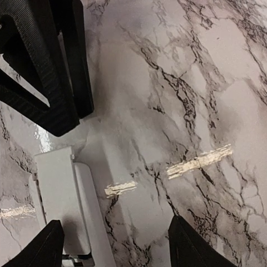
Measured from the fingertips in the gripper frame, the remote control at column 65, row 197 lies 28 mm to the left, 11 mm up and 12 mm forward.
